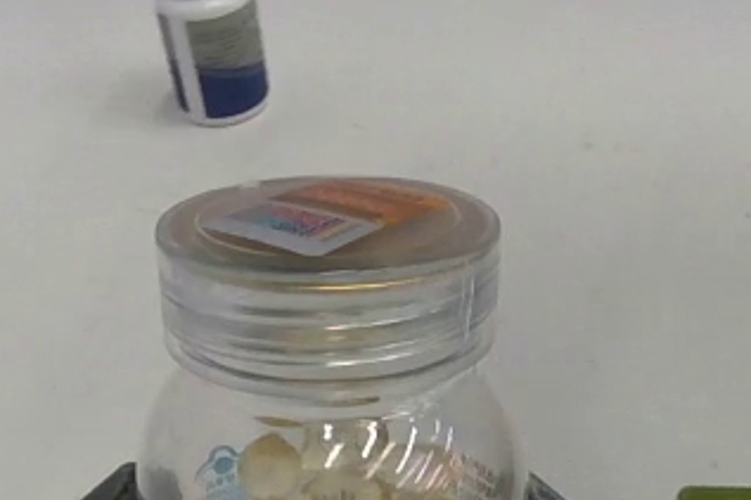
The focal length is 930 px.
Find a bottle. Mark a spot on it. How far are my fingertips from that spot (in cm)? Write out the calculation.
Where the fingertips would meet: pixel (340, 492), depth ≈ 14.9 cm
Bottle: pixel (204, 3), depth ≈ 44.4 cm
Ahead = object depth − fingertip depth = 44.4 − 14.9 = 29.5 cm
Right of the fingertips ≈ -6.5 cm
Down from the fingertips ≈ -19.8 cm
Distance = √(ahead² + right² + down²) = √(29.5² + (-6.5)² + (-19.8)²) = 36.1 cm
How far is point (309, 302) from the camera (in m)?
0.091
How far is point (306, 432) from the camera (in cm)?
9.8
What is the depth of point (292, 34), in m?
0.553
